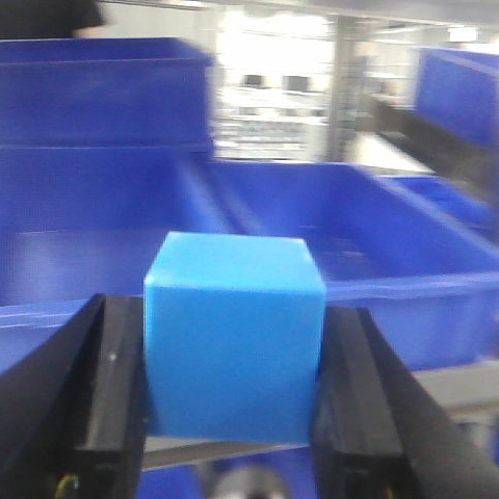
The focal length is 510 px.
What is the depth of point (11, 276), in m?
0.760
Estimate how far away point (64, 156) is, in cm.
88.9
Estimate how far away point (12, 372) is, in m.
0.083
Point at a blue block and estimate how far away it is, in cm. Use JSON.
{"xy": [233, 323], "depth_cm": 9.9}
